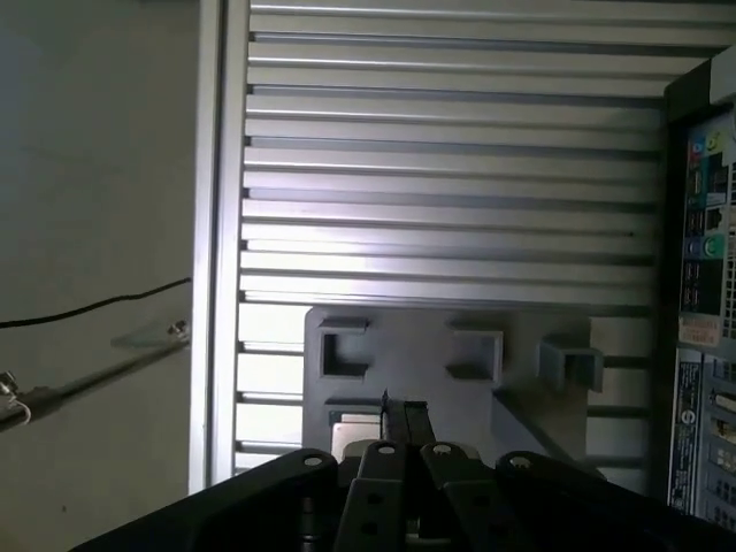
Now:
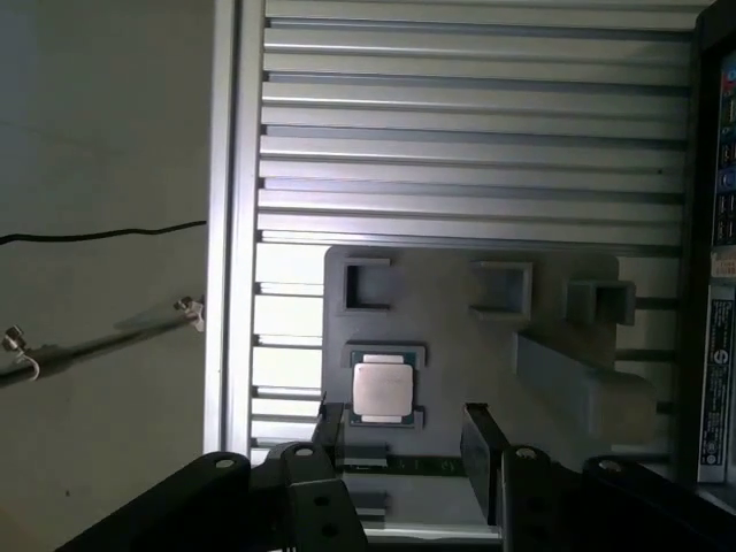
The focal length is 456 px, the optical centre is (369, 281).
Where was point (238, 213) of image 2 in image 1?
[221, 273]
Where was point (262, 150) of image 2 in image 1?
[245, 213]
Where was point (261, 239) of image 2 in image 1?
[244, 299]
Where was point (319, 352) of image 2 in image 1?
[300, 409]
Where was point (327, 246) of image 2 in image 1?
[308, 306]
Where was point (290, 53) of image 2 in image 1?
[272, 118]
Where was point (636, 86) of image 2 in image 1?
[608, 152]
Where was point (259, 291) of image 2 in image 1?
[242, 349]
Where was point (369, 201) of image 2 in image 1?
[349, 263]
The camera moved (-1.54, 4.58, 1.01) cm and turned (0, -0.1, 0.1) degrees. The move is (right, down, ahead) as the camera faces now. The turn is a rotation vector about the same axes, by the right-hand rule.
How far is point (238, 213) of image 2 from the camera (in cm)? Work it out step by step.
Match in image 1: (221, 273)
Lens distortion: small
Without the rotation = (221, 273) rotated by (0, 0.1, -0.1) degrees = (222, 273)
Shift in y = 273 - 213 = 60 px
Pixels from centre = 273 - 281 = -8 px
Depth = (focal length * move down - pixels from centre * move ahead) / shift = (456 * 4.58 - (-8) * 1.01) / 60 = (2088.48 - (-8.08)) / 60 = 2096.56 / 60 = 34.9 cm
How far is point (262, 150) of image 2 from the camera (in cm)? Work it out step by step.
Match in image 1: (245, 213)
Lens distortion: small
Without the rotation = (245, 213) rotated by (0, 0.1, -0.1) degrees = (246, 213)
Shift in y = 213 - 150 = 63 px
Pixels from centre = 213 - 281 = -68 px
Depth = (focal length * move down - pixels from centre * move ahead) / shift = (456 * 4.58 - (-68) * 1.01) / 63 = (2088.48 - (-68.68)) / 63 = 2157.16 / 63 = 34.2 cm
